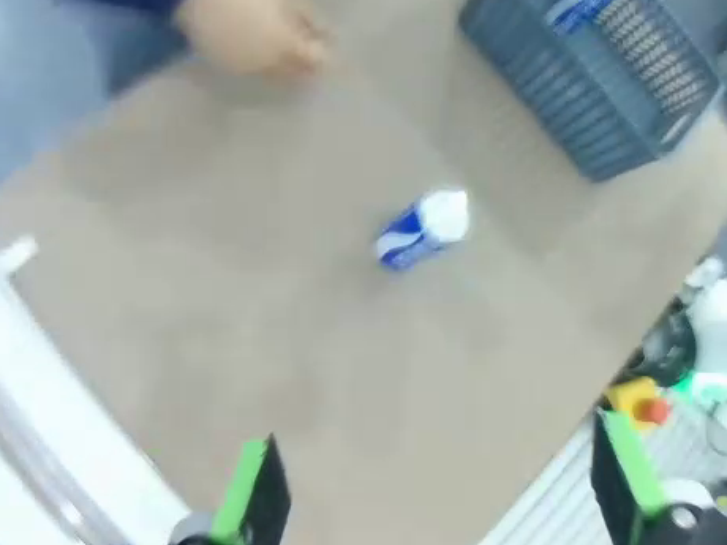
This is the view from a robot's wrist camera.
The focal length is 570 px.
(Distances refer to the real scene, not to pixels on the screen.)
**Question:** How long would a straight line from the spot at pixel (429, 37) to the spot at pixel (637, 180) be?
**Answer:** I'd say 335 mm.

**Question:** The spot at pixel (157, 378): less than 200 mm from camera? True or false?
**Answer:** false

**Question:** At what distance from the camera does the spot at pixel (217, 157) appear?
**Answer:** Its depth is about 556 mm.

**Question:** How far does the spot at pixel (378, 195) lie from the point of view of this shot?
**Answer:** It's roughly 594 mm from the lens.

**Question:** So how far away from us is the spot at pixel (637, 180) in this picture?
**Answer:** Estimated at 700 mm.

